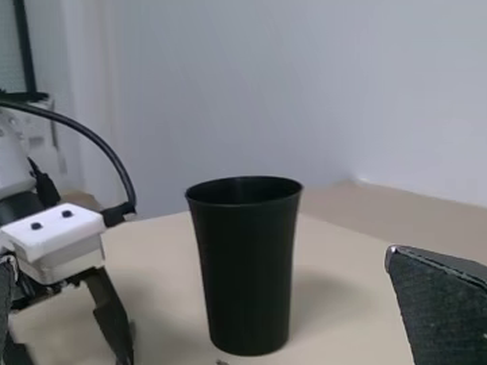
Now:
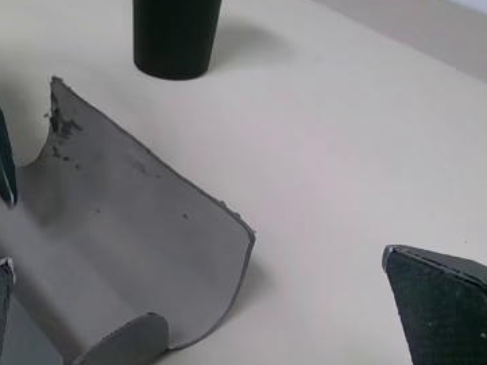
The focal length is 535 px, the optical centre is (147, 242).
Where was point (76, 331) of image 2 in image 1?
out of view
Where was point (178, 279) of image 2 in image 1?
out of view
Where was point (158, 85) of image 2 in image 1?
[241, 364]
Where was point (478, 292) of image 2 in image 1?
on the gripper
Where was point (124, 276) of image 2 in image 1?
out of view
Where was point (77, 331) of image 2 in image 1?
out of view
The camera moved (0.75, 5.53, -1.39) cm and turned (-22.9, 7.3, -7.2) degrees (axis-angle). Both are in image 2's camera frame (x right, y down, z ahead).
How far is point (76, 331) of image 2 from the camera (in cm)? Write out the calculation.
Match in image 1: out of view, so can't triangulate
Estimated depth ≈ 21.6 cm
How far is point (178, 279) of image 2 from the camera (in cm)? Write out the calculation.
Match in image 1: out of view, so can't triangulate
Estimated depth ≈ 24.3 cm
